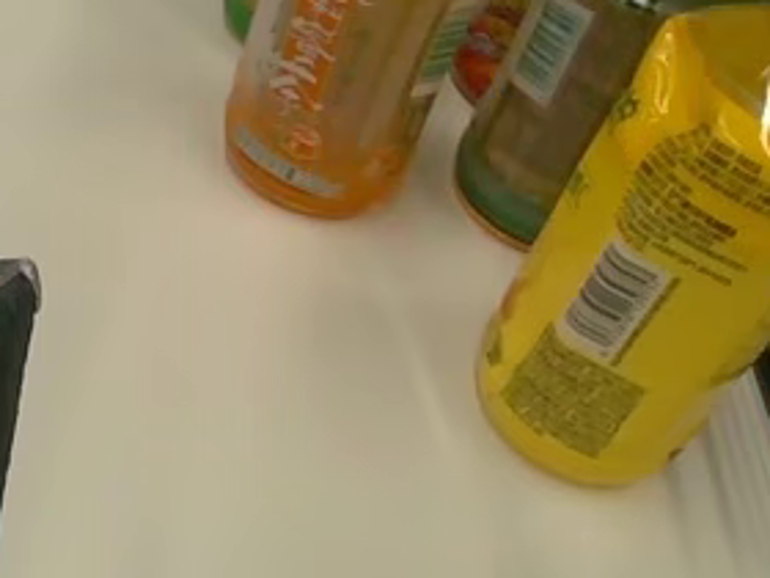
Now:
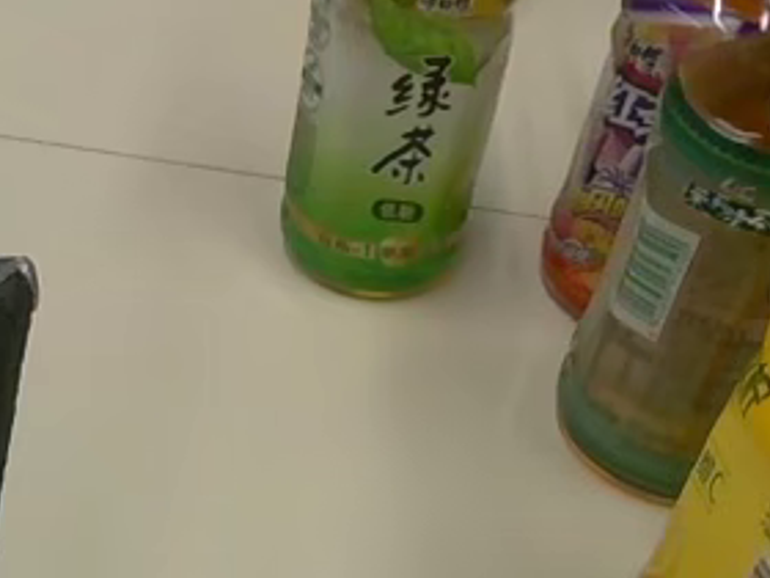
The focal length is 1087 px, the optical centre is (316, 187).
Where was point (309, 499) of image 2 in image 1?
[235, 218]
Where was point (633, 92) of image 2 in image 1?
out of view
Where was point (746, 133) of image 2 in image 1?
out of view
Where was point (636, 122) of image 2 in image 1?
out of view
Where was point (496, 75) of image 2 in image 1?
out of view
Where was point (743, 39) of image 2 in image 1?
out of view
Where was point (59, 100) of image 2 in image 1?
out of view
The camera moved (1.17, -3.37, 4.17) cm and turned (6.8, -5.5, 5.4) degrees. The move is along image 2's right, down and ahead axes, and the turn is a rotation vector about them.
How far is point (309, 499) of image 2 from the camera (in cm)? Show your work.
Same point in image 1: (235, 218)
Lens distortion: small
Corrected for the turn = (235, 218) rotated by (-6.8, 5.5, -5.4) degrees = (349, 350)
Shift in y = 350 - 499 = -149 px
Pixels from centre = 350 - 187 = 163 px
Depth = (focal length * move down - pixels from centre * move ahead) / shift = (1087 * (-3.37) - 163 * 4.17) / (-149) = (-3663.19 - 679.71) / (-149) = -4342.9 / (-149) = 29.1 cm
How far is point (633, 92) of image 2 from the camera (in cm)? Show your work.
Same point in image 1: out of view, so can't triangulate
Depth ~ 32.0 cm
